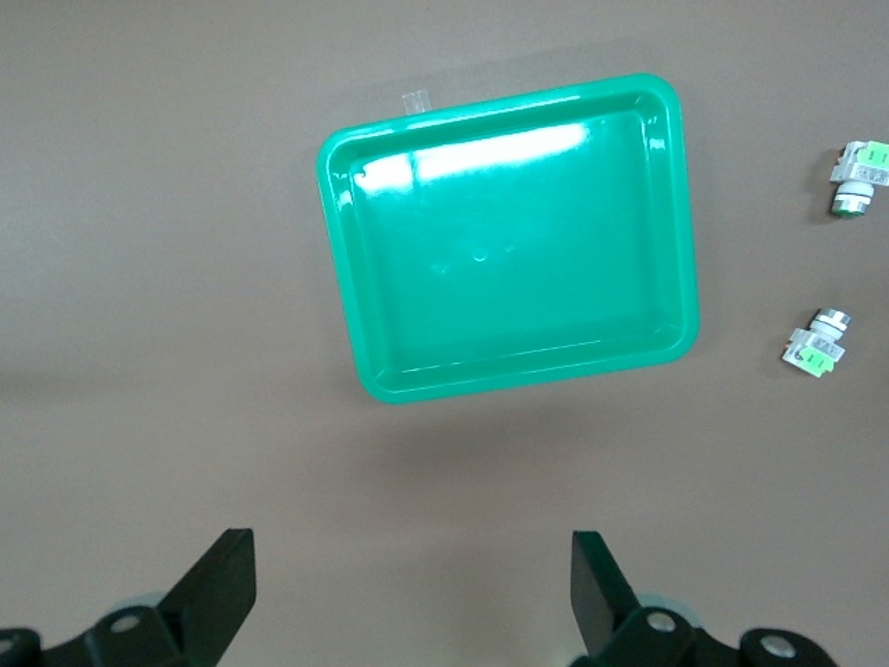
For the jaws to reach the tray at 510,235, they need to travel 70 mm to the right, 132 mm up and 379 mm forward.
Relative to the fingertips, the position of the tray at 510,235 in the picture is higher.
